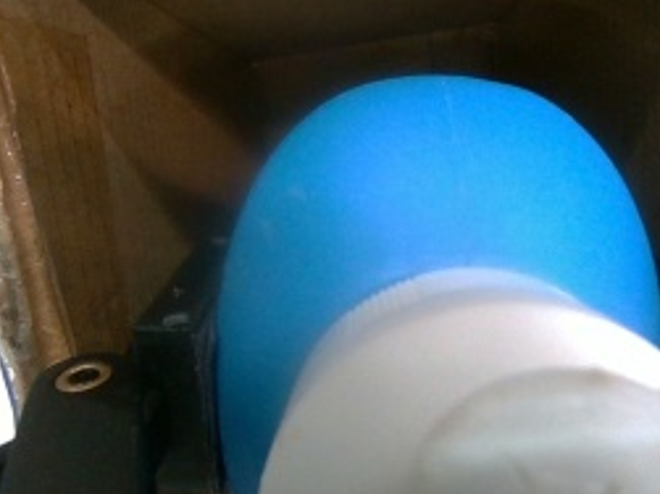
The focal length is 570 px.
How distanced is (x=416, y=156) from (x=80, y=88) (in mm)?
52

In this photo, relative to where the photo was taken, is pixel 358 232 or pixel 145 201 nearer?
pixel 358 232

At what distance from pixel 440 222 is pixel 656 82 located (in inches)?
2.14

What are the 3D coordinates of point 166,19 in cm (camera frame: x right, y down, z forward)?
(-3.2, -4.5, 11.2)

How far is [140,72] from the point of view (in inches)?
4.31

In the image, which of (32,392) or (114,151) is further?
(114,151)

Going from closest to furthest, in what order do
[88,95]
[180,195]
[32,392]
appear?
[32,392] → [88,95] → [180,195]

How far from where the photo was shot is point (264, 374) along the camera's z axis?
7.8cm

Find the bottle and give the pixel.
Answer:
(432, 269)

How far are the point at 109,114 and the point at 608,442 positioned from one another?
0.285 feet

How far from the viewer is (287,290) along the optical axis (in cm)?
7.7

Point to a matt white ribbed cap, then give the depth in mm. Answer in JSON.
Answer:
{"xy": [498, 426], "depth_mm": 51}

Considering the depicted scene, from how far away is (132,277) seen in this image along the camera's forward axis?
8.9 cm

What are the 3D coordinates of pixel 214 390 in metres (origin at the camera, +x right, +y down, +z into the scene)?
(-0.016, 0.020, 0.082)

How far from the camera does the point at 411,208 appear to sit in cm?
7.4

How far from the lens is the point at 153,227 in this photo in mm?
97

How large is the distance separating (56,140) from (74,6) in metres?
0.02

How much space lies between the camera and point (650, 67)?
3.78 inches

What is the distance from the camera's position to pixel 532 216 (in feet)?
0.24
